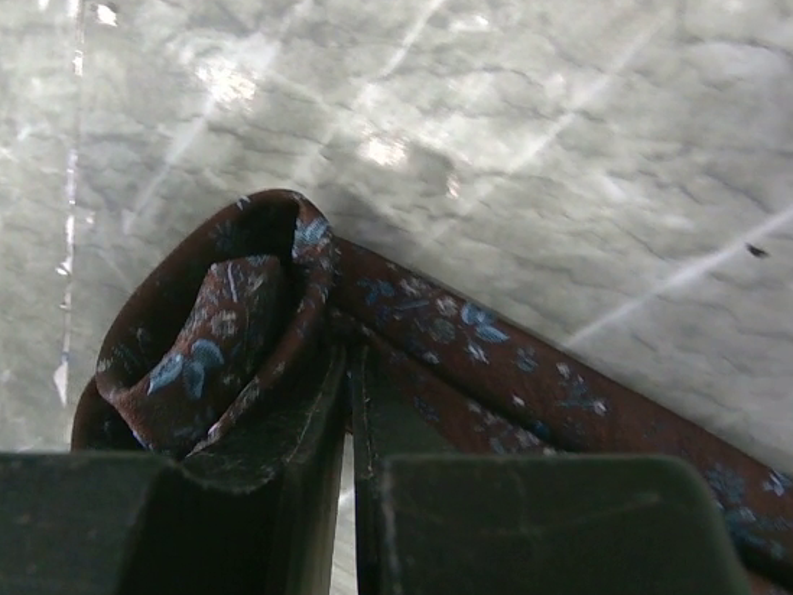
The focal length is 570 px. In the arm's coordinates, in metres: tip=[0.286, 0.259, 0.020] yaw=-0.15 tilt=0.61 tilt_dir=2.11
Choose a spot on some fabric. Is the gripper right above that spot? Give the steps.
Fabric: pixel (253, 293)
Where the gripper would land: (360, 347)
Gap right in the picture ≈ -0.009 m
Gap up in the picture ≈ 0.028 m
Picture right, in the arm's axes = (cos(yaw), sin(yaw)) = (cos(-0.15), sin(-0.15)) = (0.989, -0.149)
Picture up, in the arm's axes = (-sin(yaw), cos(yaw)) = (0.149, 0.989)
Move = gap right × picture right + gap up × picture up = -0.009 × (0.989, -0.149) + 0.028 × (0.149, 0.989) = (-0.005, 0.029) m
New position = tip + move = (0.286, 0.259) + (-0.005, 0.029) = (0.281, 0.288) m
Distance to move = √((-0.005)² + 0.029²) = 0.029 m
Lined up (within 0.02 m)? 0.029 ≥ 0.02, so no
